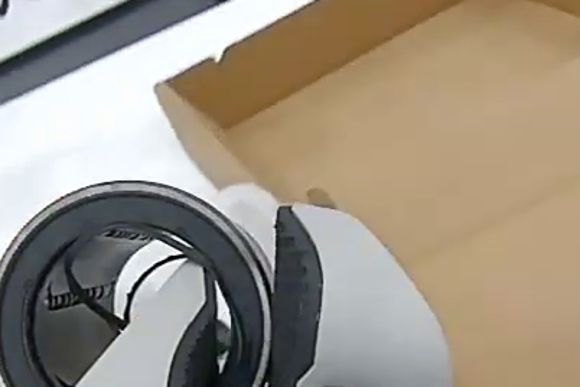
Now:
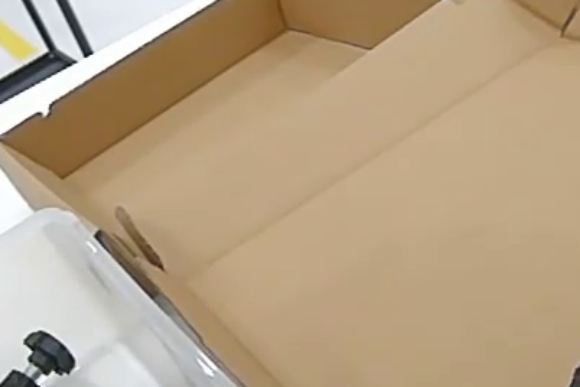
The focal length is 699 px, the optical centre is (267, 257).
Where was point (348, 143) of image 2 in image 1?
out of view
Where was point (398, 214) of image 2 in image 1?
out of view
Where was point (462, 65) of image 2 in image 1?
out of view
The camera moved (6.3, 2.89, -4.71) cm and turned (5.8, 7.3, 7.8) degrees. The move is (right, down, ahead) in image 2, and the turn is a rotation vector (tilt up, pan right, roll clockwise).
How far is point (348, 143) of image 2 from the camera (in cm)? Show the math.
Same point in image 1: out of view, so can't triangulate
Depth ≈ 42.9 cm
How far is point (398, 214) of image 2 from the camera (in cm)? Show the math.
Same point in image 1: out of view, so can't triangulate
Depth ≈ 37.5 cm
